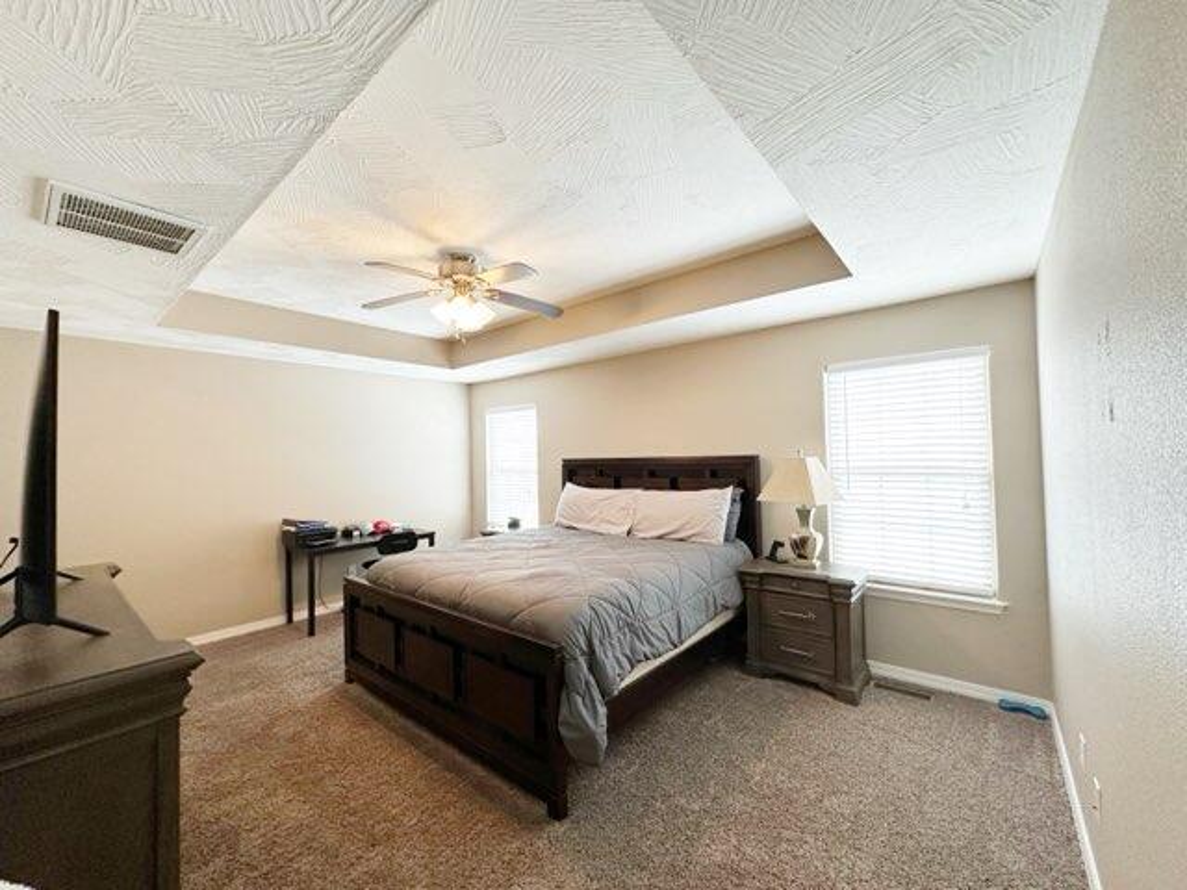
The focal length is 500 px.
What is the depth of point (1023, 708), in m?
2.604
